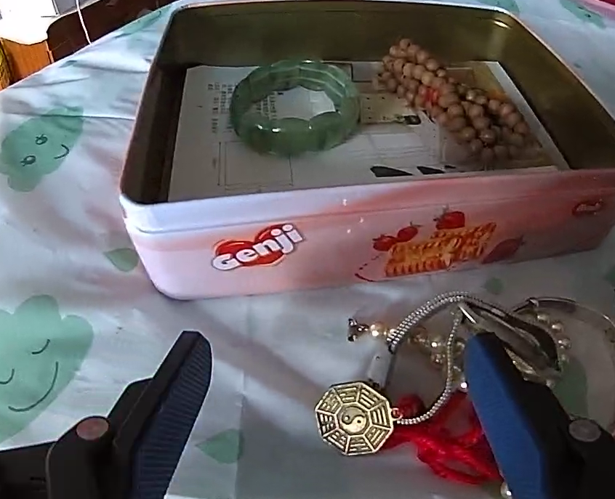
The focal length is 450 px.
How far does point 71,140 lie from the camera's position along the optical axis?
0.194m

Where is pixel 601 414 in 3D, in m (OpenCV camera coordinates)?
(0.102, 0.061, 0.126)

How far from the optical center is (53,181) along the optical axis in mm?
177

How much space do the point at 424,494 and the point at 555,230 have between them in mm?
108

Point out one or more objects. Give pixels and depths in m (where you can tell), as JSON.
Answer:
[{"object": "pink open tin", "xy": [302, 242], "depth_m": 0.139}, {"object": "green jade bangle", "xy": [294, 105]}, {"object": "brown wooden bead string", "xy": [451, 107]}, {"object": "gold octagonal pendant", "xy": [351, 418], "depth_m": 0.123}]

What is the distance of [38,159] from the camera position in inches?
7.23

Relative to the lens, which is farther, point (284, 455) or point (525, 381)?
point (284, 455)

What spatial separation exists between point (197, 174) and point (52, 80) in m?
0.145

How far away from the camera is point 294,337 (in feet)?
0.491

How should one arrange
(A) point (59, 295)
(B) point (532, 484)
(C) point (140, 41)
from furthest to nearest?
(C) point (140, 41), (A) point (59, 295), (B) point (532, 484)

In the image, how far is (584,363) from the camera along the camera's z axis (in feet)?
0.457

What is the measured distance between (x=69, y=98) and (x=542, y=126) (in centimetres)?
26.8

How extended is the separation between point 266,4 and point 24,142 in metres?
0.147

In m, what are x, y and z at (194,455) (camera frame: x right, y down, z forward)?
(-0.032, 0.058, 0.115)

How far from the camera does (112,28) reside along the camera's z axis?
3.103ft

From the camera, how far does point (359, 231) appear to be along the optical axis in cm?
13.9

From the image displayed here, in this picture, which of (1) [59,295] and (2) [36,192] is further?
(2) [36,192]

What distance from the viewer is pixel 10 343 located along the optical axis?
129mm
